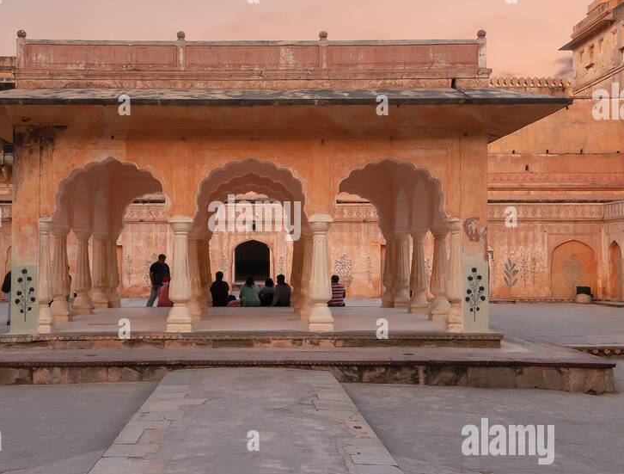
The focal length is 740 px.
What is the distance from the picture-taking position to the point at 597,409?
855cm

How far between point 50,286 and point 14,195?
1518 mm

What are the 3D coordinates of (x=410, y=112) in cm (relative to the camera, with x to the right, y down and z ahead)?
(148, -189, 1153)

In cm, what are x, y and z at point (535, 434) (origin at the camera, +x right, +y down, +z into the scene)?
(211, 188, 718)

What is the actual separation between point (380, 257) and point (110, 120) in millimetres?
15894

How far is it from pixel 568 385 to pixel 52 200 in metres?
7.89

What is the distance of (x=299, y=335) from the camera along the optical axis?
11.3 metres

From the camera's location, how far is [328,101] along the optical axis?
422 inches

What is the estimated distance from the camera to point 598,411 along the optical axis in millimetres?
8456

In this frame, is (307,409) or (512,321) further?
(512,321)

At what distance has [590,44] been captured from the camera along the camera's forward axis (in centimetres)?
3890

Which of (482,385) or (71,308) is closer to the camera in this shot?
(482,385)

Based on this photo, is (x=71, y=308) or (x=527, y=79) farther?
(x=527, y=79)

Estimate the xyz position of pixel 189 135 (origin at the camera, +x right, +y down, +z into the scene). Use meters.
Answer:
(-1.93, -1.59, 11.63)

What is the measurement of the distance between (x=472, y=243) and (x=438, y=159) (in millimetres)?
1435

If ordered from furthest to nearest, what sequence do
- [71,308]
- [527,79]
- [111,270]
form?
[527,79], [111,270], [71,308]

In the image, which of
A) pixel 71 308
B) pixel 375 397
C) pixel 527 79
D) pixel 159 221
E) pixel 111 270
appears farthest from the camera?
pixel 527 79

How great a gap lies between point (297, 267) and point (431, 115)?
5625mm

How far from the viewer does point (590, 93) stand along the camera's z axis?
1465 inches

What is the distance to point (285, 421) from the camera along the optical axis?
647 cm

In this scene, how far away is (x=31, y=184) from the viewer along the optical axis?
37.0 feet

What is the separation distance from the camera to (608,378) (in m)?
9.81

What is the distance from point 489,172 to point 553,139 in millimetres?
2797
